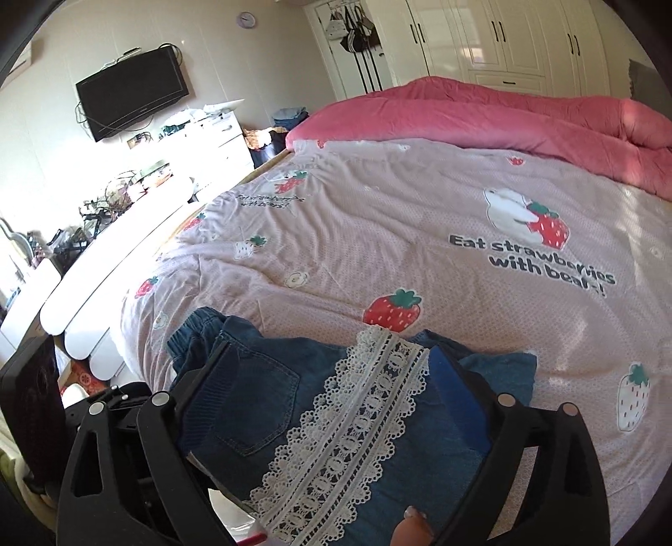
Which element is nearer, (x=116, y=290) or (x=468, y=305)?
(x=468, y=305)

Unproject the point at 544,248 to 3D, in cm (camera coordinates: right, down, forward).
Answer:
(28.6, -3.8, 26.1)

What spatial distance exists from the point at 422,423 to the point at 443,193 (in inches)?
14.92

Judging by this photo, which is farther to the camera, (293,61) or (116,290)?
(293,61)

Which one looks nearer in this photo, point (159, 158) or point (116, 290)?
point (116, 290)

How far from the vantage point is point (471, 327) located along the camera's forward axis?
231mm

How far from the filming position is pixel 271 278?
382 mm

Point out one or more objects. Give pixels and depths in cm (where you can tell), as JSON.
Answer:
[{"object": "rolled pink blanket", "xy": [504, 109], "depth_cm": 45.1}, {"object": "pink strawberry-print quilt", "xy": [420, 235], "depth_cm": 35.2}, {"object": "lace band", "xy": [357, 424]}, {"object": "wall TV", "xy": [130, 93]}]

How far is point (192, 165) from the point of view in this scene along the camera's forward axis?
1317 millimetres

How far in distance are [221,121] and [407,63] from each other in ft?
6.184

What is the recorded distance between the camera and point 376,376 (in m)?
0.193

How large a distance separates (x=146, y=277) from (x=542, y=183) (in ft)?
2.863

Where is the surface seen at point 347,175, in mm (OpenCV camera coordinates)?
(32, -236, 569)

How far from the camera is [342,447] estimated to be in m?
0.162

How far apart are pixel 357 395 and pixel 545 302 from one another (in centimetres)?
22.5

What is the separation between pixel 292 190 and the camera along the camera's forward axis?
61.5cm

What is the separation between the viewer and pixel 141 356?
33.3cm

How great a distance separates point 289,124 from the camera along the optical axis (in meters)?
2.062
